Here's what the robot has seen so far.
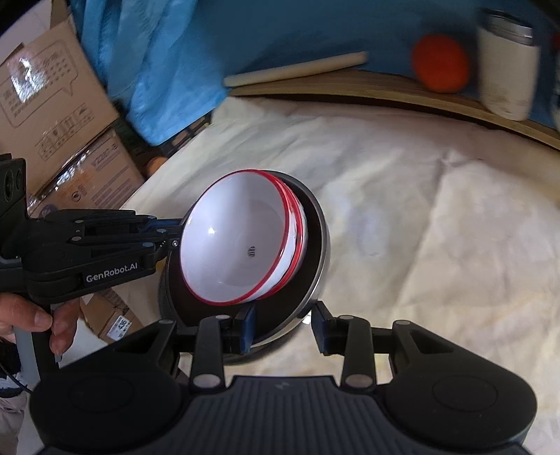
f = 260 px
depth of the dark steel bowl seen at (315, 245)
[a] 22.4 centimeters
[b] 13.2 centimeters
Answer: [b]
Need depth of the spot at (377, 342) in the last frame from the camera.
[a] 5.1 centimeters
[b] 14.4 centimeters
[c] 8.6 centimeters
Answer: [c]
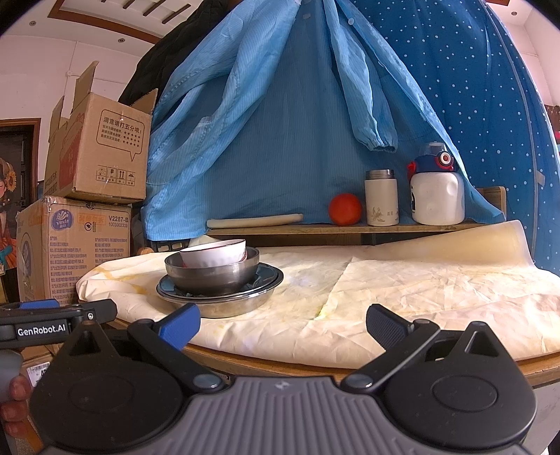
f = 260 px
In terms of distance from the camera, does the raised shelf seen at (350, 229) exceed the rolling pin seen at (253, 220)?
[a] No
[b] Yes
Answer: [a]
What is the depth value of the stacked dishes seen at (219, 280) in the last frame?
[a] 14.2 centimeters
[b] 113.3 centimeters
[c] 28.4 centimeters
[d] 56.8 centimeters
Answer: [c]
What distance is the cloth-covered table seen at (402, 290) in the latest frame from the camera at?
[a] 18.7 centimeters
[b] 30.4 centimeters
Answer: [b]
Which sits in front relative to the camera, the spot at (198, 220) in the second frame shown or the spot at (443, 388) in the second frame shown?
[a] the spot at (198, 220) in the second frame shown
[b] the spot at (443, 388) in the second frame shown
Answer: [b]
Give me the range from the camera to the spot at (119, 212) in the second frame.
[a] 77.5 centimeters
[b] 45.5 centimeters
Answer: [b]
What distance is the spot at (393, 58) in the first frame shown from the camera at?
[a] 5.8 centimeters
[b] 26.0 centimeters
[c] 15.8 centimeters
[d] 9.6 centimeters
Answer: [b]
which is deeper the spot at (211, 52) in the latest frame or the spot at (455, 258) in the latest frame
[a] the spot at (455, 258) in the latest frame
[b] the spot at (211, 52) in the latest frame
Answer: [b]
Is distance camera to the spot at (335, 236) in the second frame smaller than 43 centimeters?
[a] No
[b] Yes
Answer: [a]
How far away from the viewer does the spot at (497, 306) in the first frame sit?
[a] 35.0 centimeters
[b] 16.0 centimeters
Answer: [b]
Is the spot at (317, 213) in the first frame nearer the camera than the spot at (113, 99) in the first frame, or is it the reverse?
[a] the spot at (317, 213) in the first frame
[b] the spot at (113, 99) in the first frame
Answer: [a]
